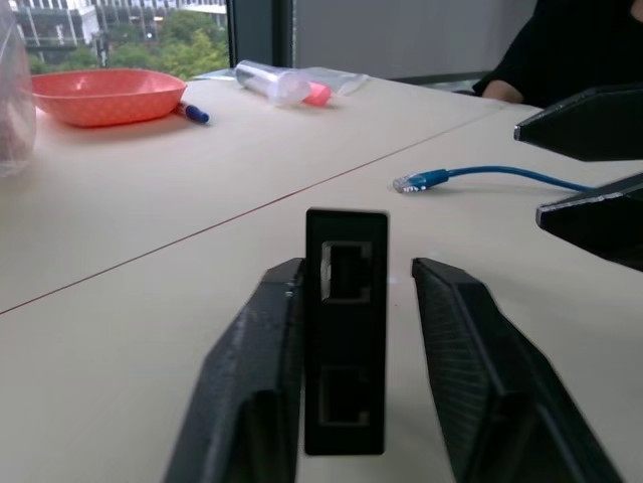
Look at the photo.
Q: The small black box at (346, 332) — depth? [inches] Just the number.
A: 3.6
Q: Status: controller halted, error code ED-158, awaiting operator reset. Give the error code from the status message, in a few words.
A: Error code ED-158
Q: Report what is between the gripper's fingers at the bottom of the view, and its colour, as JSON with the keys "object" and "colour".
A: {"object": "small box with two square ports", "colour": "black"}
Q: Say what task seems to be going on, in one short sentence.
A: A robot seems to be getting ready to plug a blue network cable into a port.
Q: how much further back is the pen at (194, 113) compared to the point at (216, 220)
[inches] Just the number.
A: 7.8
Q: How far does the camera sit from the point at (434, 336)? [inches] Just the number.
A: 3.2
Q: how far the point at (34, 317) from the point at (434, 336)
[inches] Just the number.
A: 7.1
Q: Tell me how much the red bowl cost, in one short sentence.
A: I can't tell what the bowl cost from a photo.
